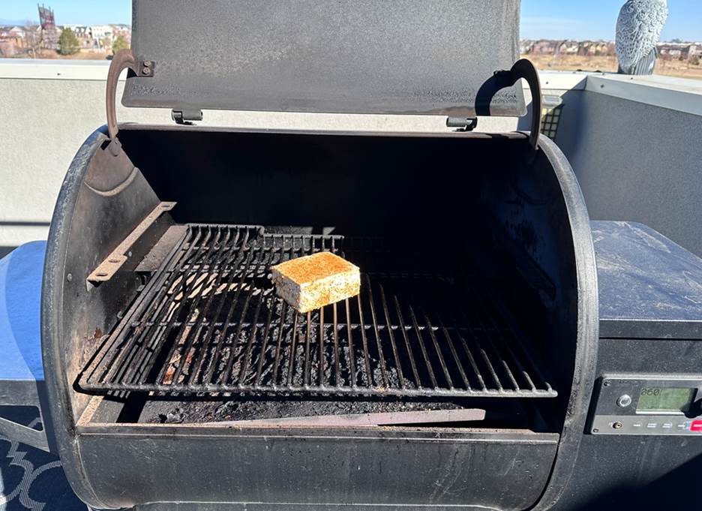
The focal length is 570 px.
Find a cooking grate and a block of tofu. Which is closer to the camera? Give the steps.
Cooking grate: pixel (322, 344), depth ≈ 60.7 cm
Block of tofu: pixel (316, 281), depth ≈ 66.9 cm
Depths: 60.7 < 66.9
Answer: cooking grate
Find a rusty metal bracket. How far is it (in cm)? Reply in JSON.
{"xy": [112, 87], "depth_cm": 59.1}
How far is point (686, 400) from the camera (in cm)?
59.7
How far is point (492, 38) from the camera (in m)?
0.701
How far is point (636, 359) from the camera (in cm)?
58.9
